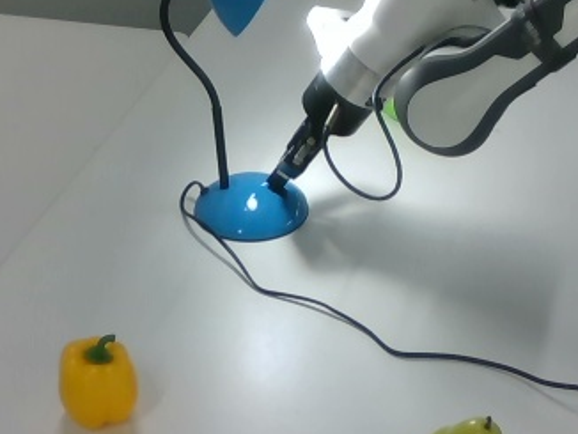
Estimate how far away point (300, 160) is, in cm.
120.6
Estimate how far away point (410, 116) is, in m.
1.035
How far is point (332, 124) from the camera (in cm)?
118.5
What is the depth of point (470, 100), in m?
1.002
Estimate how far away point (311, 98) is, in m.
1.187
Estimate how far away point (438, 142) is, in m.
1.034
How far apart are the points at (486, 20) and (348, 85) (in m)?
0.156
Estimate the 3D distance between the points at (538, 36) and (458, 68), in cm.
7.7
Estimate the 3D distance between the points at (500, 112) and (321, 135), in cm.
24.0
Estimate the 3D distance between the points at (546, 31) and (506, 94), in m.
0.069
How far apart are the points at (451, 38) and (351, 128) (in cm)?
16.9
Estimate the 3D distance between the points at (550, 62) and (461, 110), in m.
0.089
